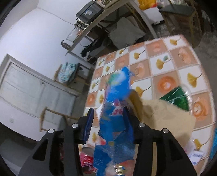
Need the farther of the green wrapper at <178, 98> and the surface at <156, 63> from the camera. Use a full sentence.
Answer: From the camera's viewpoint, the farther of the green wrapper at <178, 98> and the surface at <156, 63> is the surface at <156, 63>.
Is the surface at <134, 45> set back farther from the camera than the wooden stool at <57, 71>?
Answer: no
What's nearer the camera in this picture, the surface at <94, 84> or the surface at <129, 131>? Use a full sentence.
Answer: Of the surface at <94, 84> and the surface at <129, 131>, the lower depth value goes to the surface at <129, 131>.
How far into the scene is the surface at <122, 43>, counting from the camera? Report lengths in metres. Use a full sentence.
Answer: From the lens, the surface at <122, 43> is about 1.142 meters away.
